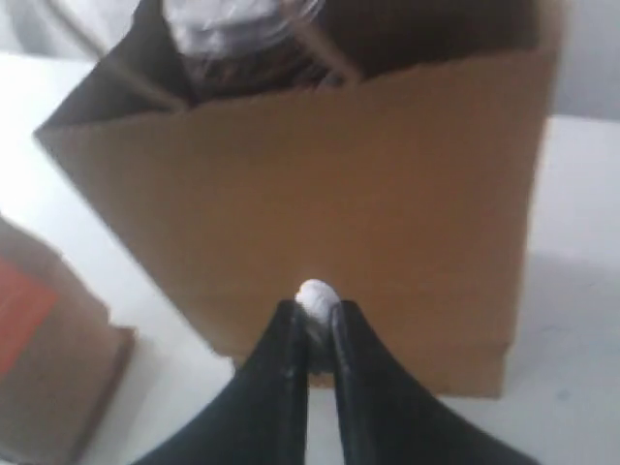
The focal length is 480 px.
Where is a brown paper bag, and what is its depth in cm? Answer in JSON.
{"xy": [320, 194], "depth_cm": 20.7}
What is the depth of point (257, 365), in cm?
8.7
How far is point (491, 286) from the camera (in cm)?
24.0
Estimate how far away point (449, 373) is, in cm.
33.3
